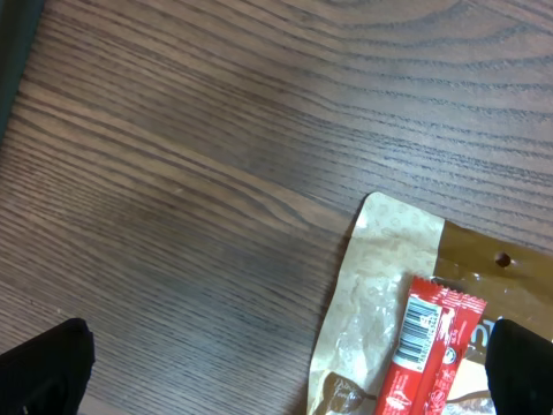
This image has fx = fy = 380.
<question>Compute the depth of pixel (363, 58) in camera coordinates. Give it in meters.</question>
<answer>~0.190m.</answer>
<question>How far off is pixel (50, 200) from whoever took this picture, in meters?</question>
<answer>~0.212m.</answer>
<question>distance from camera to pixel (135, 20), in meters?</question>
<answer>~0.197m.</answer>
